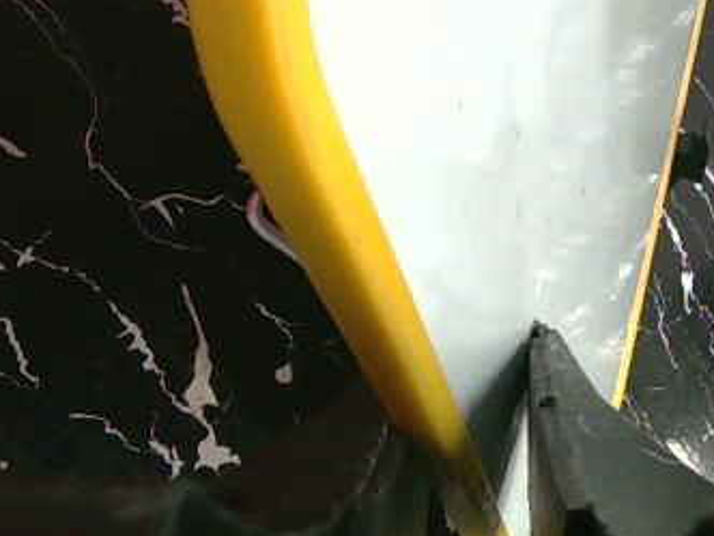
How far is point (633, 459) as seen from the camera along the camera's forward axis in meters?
0.08

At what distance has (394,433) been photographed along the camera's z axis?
0.321ft

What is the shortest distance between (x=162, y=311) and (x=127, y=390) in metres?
0.02

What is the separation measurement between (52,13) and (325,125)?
18.6 cm

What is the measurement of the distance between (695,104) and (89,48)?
0.31m

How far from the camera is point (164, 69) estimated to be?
25.3 centimetres

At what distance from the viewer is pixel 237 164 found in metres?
0.26

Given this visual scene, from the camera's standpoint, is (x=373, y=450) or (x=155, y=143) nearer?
(x=373, y=450)

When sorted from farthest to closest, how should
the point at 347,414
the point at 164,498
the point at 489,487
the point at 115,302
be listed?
the point at 115,302 → the point at 489,487 → the point at 347,414 → the point at 164,498

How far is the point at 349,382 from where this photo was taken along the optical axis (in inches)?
10.44

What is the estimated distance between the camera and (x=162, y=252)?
9.47 inches

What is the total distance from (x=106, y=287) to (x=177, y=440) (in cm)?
4.4

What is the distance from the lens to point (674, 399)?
35.8cm

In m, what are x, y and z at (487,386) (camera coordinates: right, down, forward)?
(0.020, 0.018, 0.128)

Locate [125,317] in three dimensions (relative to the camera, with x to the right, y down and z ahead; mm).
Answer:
(-60, 13, 231)

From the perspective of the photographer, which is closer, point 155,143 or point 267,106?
point 267,106

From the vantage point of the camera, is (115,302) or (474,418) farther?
(115,302)

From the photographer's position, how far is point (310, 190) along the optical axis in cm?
8.2

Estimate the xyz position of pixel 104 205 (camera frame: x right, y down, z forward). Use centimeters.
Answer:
(-6.6, -1.7, 23.4)

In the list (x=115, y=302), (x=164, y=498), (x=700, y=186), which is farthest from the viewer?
(x=700, y=186)

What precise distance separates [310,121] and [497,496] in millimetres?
76

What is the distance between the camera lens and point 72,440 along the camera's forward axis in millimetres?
218

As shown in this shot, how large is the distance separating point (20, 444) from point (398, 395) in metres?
0.14
